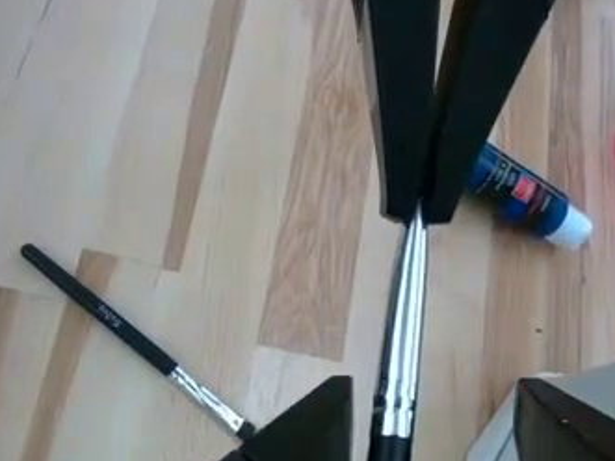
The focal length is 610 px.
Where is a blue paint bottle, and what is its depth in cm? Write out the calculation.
Position in the image: (534, 205)
Edge pixels: (514, 224), (543, 180)
Apparent size = √((543 − 514)² + (224 − 180)²) = 53 px
Real size ≈ 3.1 cm
Depth = focal length × real size ÷ apparent size = 610 × 3.1 ÷ 53 = 35.7 cm
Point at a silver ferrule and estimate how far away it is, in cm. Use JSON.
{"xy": [398, 385], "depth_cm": 9.0}
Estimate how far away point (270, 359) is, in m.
0.303
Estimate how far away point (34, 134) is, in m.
0.279
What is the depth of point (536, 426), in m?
0.091
